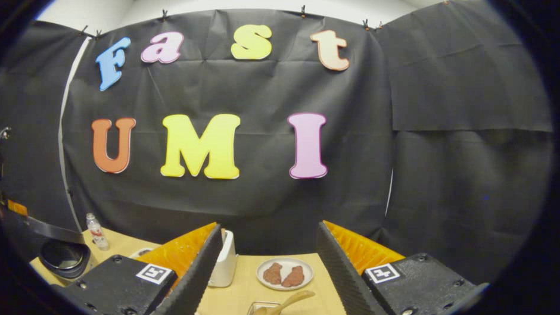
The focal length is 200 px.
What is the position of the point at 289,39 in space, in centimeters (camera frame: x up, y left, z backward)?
(71.4, -6.3, -84.3)

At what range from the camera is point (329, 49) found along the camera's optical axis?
0.866m

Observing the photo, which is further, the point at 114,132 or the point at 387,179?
the point at 387,179

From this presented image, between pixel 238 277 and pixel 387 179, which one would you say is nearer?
pixel 238 277

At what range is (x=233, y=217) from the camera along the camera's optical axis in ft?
2.780

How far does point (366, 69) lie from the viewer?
0.891 metres

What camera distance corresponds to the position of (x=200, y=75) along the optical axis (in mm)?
788

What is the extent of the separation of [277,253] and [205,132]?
2.547ft

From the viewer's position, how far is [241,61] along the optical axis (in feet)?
2.680

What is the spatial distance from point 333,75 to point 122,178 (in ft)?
4.063

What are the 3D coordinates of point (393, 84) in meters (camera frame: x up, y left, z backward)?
(0.456, -0.656, -0.878)

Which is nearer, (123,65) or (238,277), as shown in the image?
(238,277)

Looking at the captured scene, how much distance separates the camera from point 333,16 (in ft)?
2.854

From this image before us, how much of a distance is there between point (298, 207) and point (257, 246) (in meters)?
0.310

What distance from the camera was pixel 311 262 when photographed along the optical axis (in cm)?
66.4

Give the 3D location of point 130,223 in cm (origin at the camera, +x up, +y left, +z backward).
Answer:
(-40.8, 76.9, -72.0)

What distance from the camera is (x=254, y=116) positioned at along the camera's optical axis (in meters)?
0.861

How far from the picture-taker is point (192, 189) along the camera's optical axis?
814 millimetres

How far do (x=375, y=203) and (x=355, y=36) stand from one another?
43.84 inches

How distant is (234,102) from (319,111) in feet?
1.315

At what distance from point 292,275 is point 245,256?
9.11 inches
